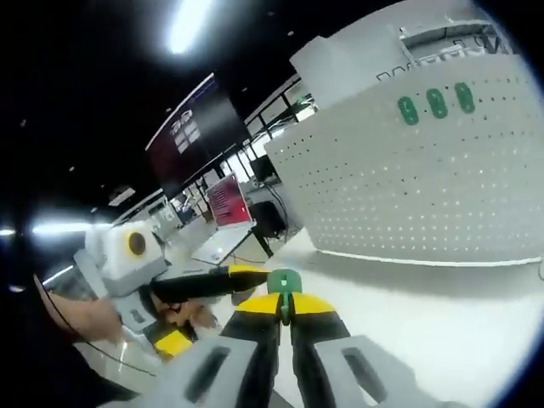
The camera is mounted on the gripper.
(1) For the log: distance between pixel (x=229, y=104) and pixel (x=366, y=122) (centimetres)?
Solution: 52.6 centimetres.
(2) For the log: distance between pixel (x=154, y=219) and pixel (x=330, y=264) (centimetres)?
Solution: 623.7 centimetres.
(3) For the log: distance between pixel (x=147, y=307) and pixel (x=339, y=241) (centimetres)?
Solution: 45.6 centimetres.
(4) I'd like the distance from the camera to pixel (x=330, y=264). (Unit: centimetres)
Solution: 48.7 centimetres.
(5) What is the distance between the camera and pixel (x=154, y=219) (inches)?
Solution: 192.5 inches.
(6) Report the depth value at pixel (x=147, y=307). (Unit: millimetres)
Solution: 109 millimetres.
